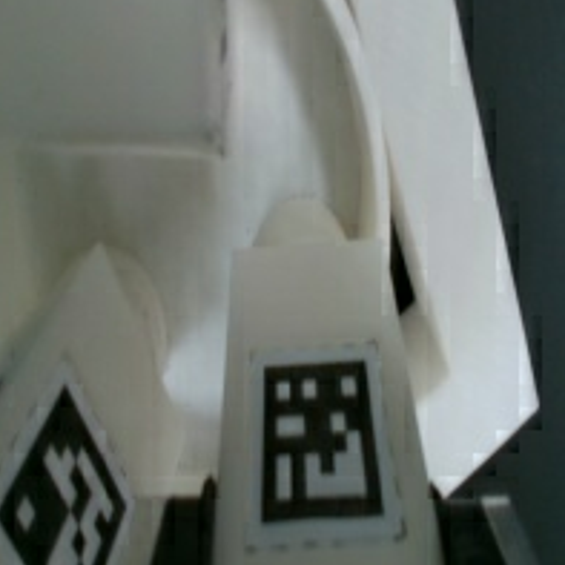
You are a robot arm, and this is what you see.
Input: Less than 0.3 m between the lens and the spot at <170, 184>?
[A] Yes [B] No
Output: [A]
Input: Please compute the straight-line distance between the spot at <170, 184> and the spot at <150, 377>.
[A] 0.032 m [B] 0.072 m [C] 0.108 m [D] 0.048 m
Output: [A]
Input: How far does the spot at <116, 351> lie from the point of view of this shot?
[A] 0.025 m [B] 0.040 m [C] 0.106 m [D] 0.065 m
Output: [C]
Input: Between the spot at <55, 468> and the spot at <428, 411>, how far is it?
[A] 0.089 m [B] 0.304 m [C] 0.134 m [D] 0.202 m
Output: [A]
